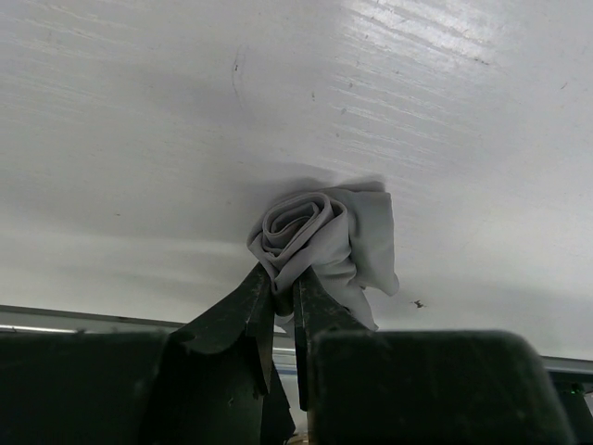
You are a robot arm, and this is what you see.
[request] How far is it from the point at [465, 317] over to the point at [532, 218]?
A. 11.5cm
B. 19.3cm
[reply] A. 11.5cm
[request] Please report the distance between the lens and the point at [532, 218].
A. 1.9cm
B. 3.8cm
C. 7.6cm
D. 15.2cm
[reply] D. 15.2cm
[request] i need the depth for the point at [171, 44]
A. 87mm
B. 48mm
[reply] A. 87mm
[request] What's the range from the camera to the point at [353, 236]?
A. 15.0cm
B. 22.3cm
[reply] A. 15.0cm
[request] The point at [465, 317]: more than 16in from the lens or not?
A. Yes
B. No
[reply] B. No
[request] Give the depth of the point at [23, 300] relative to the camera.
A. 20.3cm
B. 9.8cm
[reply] A. 20.3cm
